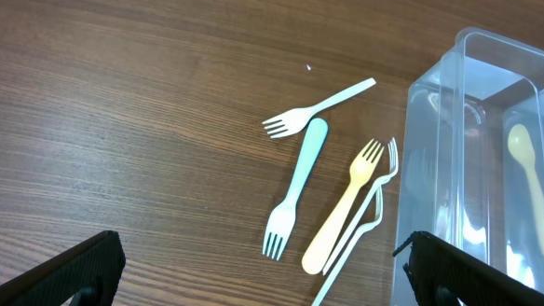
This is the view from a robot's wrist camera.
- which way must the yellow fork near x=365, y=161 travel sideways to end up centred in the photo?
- Left
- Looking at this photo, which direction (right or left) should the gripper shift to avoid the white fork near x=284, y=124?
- Left
